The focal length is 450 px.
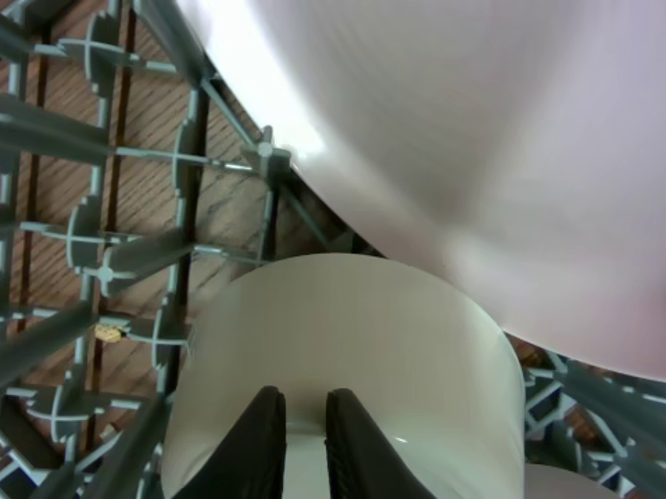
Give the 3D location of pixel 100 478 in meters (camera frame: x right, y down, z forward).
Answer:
(-0.077, 0.076, 0.144)

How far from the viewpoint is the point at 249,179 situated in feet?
0.658

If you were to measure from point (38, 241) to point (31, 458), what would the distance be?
0.099 meters

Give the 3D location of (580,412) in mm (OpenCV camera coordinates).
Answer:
(118, 78, 222)

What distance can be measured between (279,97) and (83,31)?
3.71 inches

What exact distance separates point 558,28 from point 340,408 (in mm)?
200

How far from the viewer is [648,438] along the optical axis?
0.533ft

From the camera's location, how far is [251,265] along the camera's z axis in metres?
0.204

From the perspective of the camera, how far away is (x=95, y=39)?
0.556 feet

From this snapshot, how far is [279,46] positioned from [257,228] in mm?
77

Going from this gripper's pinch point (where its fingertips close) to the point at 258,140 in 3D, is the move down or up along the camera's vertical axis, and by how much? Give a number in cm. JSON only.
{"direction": "up", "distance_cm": 8.0}

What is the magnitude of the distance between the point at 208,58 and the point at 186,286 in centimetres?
9.9

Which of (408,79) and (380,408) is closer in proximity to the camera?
(380,408)

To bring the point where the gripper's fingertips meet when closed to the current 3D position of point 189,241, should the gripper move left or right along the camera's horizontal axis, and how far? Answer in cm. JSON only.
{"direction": "left", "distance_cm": 5.6}

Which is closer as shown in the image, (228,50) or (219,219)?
(228,50)

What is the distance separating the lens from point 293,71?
0.180 metres

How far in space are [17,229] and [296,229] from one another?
124mm

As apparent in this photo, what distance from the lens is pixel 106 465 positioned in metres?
0.150

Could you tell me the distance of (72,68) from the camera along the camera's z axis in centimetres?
18.8

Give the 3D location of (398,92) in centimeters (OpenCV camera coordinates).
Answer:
(2.9, -6.9, 20.0)

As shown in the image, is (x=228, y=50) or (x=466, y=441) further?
(x=228, y=50)

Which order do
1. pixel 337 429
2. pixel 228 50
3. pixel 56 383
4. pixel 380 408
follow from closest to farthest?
1. pixel 337 429
2. pixel 380 408
3. pixel 228 50
4. pixel 56 383

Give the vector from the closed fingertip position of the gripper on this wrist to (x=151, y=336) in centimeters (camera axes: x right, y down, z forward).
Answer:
(-7.2, 0.3, 9.4)

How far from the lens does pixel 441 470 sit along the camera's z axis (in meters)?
0.100

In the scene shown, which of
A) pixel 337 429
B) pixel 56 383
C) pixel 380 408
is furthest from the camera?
pixel 56 383

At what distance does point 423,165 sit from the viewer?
0.200m

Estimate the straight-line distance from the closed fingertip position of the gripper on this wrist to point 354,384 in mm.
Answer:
14
